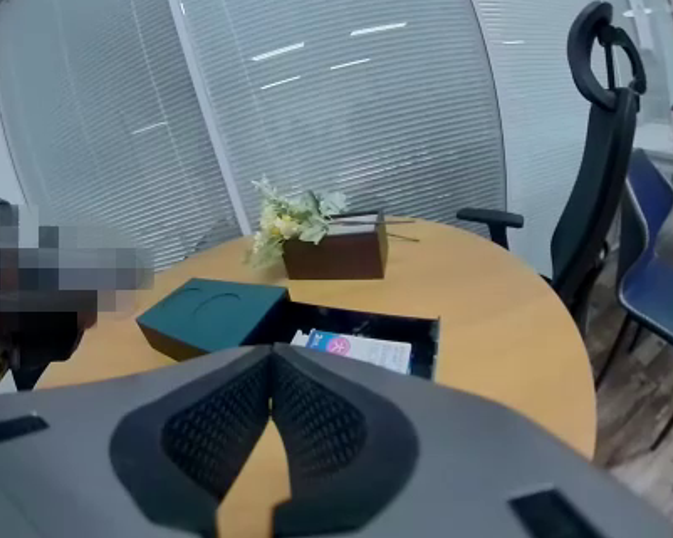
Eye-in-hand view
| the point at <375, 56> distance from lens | 27.7 in. |
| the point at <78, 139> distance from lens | 23.5 in. |
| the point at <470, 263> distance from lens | 18.7 in. |
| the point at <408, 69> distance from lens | 29.2 in. |
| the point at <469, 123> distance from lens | 33.9 in. |
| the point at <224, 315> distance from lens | 13.8 in. |
